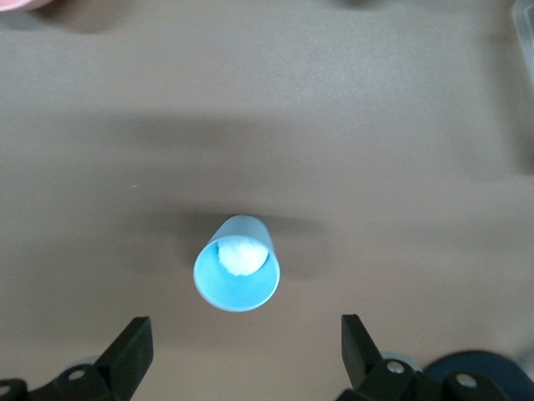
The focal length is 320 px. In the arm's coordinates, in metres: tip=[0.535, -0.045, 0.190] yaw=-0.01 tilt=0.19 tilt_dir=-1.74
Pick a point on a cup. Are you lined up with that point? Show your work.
Cup: at (237, 265)
Spot straight below the gripper: (262, 203)
Gap right in the picture ≈ -0.026 m
Gap up in the picture ≈ -0.062 m
Picture right, in the arm's axes = (cos(yaw), sin(yaw)) = (cos(-0.01), sin(-0.01)) = (1.000, -0.010)
Picture up, in the arm's axes = (-sin(yaw), cos(yaw)) = (0.010, 1.000)
Move = gap right × picture right + gap up × picture up = -0.026 × (1.000, -0.010) + (-0.062) × (0.010, 1.000) = (-0.027, -0.062) m
Target = tip + move = (0.535, -0.045) + (-0.027, -0.062) = (0.508, -0.107) m
Distance to move = √((-0.027)² + (-0.062)²) = 0.068 m
Lined up (within 0.02 m)? 0.068 ≥ 0.02, so no
